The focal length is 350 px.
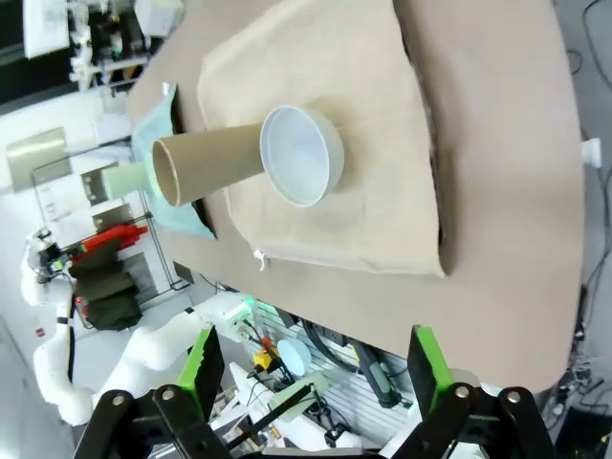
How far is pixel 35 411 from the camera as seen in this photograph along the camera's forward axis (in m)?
2.558

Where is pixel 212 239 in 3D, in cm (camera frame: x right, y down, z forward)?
(-21.8, 0.6, 77.8)

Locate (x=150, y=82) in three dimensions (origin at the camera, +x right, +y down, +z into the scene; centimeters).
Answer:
(-40.7, -39.9, 77.5)

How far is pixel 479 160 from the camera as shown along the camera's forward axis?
272 mm

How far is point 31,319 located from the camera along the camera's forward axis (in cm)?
300.0

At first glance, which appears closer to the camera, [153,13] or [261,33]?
[261,33]

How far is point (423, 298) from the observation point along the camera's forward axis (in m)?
0.379

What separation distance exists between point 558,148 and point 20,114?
4343 millimetres

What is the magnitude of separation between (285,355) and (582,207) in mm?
871

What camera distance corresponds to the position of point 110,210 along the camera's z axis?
3.667m

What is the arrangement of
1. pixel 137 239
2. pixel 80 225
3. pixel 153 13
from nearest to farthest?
pixel 153 13, pixel 80 225, pixel 137 239

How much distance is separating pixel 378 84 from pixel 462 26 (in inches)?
4.16

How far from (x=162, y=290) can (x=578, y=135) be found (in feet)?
15.408

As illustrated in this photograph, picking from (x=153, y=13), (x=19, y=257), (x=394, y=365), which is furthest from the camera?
(x=19, y=257)

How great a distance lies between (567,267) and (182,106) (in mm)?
721

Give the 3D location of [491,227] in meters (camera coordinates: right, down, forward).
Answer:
(0.168, -0.009, 0.285)

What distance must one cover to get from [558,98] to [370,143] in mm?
195

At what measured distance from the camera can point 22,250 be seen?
290.9 centimetres

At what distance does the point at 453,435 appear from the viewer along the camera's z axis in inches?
2.93

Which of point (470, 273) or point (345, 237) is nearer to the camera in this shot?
point (470, 273)

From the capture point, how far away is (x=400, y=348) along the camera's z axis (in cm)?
43.7

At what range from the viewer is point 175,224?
2.974ft

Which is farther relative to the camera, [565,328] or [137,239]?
[137,239]
